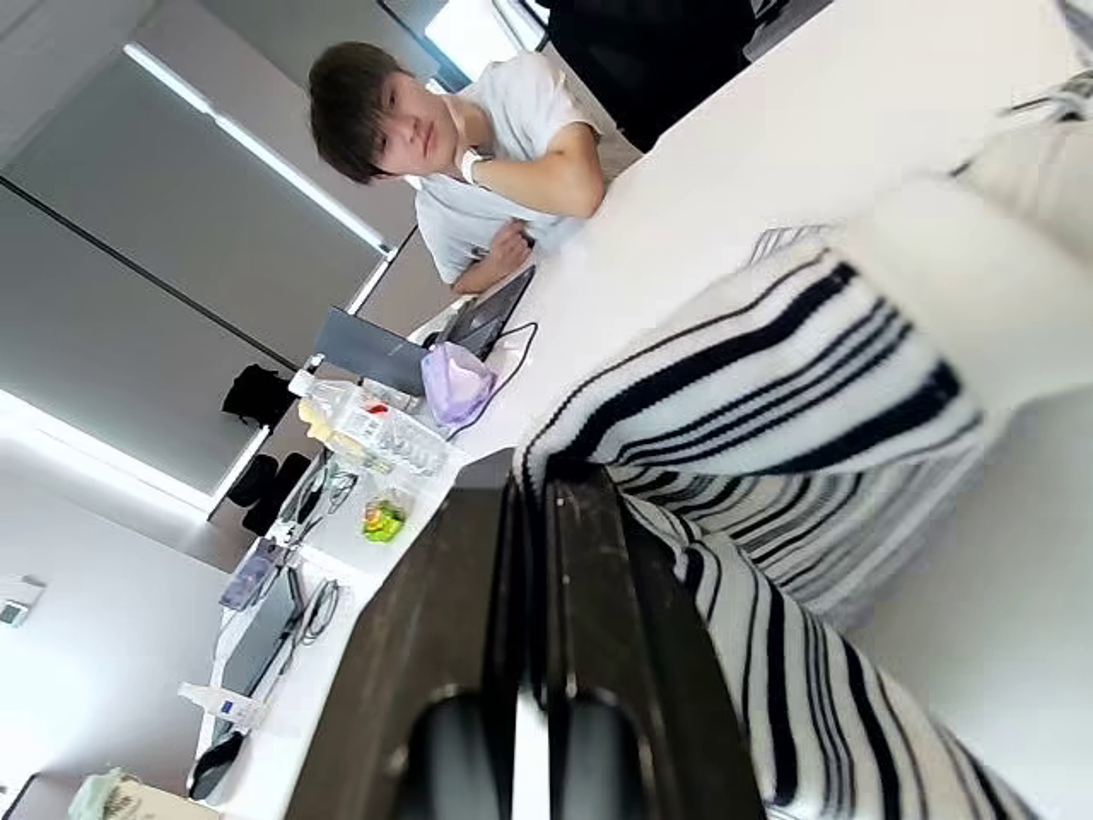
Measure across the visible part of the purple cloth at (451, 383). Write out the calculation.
True size ≈ 10.9 cm
Endpoints: (430, 411), (473, 356)
Apparent size = √((473 - 430)² + (411 - 356)²) = 70 px
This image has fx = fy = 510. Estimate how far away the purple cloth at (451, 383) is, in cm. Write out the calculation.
Depth = focal length × true size / apparent size = 510 × 10.9 / 70 = 79.4 cm
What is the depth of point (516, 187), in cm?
88.3
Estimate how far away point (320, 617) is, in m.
0.80
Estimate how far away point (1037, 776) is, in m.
0.14
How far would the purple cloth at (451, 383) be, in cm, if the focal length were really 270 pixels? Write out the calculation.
Depth = focal length × true size / apparent size = 270 × 10.9 / 70 = 42.0 cm
